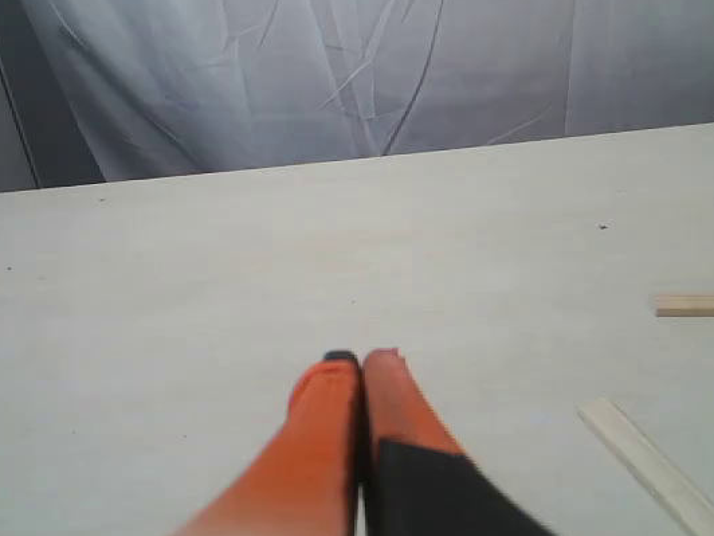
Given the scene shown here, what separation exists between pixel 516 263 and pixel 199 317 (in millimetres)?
239

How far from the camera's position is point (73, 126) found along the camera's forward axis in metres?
0.952

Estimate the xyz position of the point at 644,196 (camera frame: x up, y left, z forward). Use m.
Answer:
(0.064, -0.256, 0.588)

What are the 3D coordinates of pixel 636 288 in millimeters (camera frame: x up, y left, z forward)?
(-14, -198, 472)

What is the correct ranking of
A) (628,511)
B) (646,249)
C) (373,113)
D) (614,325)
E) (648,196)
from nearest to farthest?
(628,511)
(614,325)
(646,249)
(648,196)
(373,113)

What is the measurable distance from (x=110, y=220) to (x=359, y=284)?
258 millimetres

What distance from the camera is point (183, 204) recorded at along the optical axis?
624 mm

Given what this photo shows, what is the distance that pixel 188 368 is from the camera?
0.424 m

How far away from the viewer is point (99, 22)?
31.14 inches

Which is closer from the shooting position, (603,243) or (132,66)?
(603,243)

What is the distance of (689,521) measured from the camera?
0.314 meters

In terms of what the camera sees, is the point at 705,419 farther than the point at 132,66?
No

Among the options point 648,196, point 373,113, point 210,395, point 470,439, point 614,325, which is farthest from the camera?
point 373,113

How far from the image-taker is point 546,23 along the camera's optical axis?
2.520ft

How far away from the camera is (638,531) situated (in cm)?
31.2

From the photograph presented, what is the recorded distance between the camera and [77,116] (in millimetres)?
933

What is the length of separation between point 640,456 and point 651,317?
125 millimetres

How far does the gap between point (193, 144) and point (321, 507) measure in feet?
2.820

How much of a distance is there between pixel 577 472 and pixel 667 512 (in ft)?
0.138

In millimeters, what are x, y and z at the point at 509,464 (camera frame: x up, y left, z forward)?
(-99, -78, 347)

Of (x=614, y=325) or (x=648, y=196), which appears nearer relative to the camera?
(x=614, y=325)

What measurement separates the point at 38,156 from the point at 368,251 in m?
0.725

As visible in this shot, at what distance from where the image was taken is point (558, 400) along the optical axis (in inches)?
15.05
